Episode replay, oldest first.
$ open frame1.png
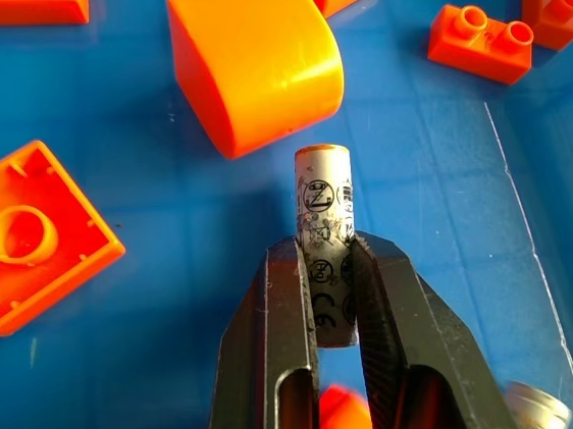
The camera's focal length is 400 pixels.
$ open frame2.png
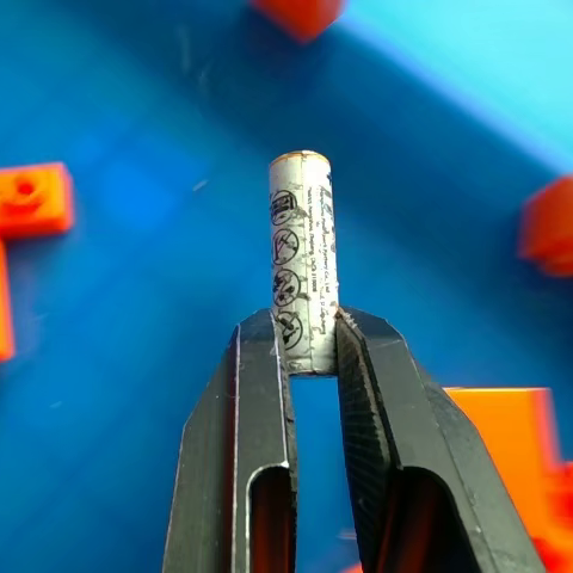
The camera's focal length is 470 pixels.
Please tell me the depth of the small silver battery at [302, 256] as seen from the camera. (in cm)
~10.0 cm
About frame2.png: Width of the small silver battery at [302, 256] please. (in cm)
~1.4 cm
